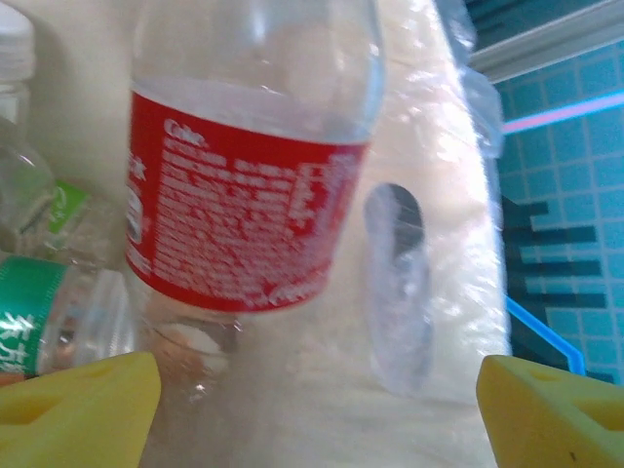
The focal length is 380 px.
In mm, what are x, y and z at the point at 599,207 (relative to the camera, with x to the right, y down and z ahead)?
(341, -31, 446)

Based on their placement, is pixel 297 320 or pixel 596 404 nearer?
pixel 596 404

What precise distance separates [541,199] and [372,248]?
1.392ft

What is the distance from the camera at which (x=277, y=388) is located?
18.0 centimetres

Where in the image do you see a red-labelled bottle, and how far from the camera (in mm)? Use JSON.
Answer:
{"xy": [243, 185], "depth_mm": 79}

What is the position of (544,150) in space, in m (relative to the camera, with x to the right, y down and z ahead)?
(0.289, -0.103, 0.468)

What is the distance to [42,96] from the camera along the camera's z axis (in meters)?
0.167

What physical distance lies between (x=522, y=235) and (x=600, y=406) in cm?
49.4

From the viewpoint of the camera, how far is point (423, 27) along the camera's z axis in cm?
12.4

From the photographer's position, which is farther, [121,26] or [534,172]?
[534,172]

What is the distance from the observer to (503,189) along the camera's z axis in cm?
50.8

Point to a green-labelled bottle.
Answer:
[39, 317]

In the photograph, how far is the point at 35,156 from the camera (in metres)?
0.170

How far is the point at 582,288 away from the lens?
475 millimetres

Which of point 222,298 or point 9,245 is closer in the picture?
point 222,298

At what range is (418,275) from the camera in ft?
0.486

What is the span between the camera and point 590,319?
0.478 meters

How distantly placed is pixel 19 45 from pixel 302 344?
16.5 centimetres

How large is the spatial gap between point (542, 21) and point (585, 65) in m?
0.080
